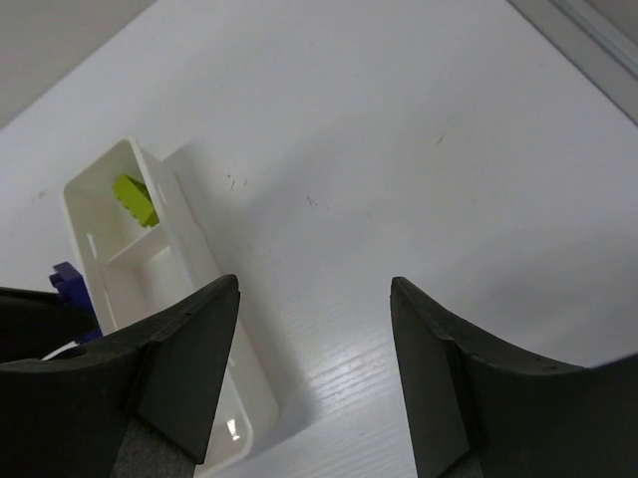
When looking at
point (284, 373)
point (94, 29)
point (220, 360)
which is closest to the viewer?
point (220, 360)

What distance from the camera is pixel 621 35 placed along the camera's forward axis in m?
0.297

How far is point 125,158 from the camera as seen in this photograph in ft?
1.231

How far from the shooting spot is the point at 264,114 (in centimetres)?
38.7

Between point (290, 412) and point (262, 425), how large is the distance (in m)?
0.039

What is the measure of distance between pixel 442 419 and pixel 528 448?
3.0cm

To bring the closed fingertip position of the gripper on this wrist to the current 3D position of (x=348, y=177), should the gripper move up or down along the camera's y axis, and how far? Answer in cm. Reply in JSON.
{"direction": "up", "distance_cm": 7.0}

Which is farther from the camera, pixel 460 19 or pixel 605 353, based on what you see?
pixel 460 19

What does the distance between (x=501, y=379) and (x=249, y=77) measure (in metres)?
0.411

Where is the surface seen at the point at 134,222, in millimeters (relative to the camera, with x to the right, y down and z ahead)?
(-202, -14, 405)

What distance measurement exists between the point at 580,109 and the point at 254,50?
0.311 m

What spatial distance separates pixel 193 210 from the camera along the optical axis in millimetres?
388

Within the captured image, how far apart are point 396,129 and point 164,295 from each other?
262 millimetres

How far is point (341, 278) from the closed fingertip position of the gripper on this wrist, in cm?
17.3

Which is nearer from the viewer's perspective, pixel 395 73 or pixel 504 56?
pixel 504 56

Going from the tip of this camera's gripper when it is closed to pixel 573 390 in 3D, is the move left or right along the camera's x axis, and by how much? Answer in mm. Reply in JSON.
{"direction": "right", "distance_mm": 33}

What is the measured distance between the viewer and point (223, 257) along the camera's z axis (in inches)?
14.32

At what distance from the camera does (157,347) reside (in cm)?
8.2

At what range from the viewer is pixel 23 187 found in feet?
1.603

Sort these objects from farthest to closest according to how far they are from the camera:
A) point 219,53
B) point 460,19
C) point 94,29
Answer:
point 94,29, point 219,53, point 460,19

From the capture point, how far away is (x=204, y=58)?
0.434m

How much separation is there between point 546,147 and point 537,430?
0.292m

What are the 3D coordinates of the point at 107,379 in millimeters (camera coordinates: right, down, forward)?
(-36, 24, 63)

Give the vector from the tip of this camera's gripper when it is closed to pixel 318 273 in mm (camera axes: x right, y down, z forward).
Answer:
(-2, 12, 180)

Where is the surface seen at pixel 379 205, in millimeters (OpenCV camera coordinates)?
(43, -25, 325)

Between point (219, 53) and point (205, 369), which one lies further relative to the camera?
point (219, 53)

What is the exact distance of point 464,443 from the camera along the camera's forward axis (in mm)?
68
